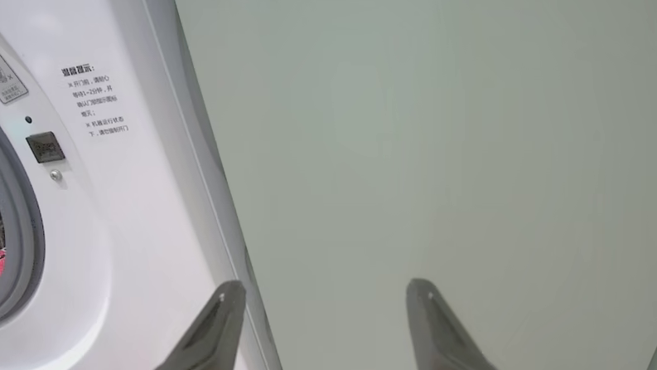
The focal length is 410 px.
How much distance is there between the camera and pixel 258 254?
1.224ft

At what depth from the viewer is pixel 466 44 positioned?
310mm

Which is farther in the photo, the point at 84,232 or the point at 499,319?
the point at 499,319

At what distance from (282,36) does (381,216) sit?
0.163 meters

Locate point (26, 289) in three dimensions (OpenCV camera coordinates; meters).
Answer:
(-0.312, 0.106, 0.397)

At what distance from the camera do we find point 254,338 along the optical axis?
16.35 inches

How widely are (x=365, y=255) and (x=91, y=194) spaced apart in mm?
249

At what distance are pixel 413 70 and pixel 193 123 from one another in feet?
0.566

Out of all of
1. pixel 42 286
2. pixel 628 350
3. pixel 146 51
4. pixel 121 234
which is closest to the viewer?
pixel 146 51

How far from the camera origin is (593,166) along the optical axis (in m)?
0.350

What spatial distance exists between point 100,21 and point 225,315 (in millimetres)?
268

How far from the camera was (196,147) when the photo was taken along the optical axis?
33.8 centimetres

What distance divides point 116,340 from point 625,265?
0.522m

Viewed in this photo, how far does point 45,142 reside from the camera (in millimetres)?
334

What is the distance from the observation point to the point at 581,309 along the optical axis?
1.347 ft

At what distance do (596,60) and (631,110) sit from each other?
55mm

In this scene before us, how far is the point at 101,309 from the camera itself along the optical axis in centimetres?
38.4

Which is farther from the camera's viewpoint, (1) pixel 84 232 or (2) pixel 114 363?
(2) pixel 114 363

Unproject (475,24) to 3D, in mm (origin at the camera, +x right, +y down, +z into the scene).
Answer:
(102, -110, 306)

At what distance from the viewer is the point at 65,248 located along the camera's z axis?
1.236 feet

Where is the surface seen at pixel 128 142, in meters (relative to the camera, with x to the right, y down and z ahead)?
(-0.151, -0.032, 0.315)

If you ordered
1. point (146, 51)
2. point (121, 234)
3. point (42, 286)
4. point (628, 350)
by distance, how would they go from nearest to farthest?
point (146, 51) → point (121, 234) → point (42, 286) → point (628, 350)
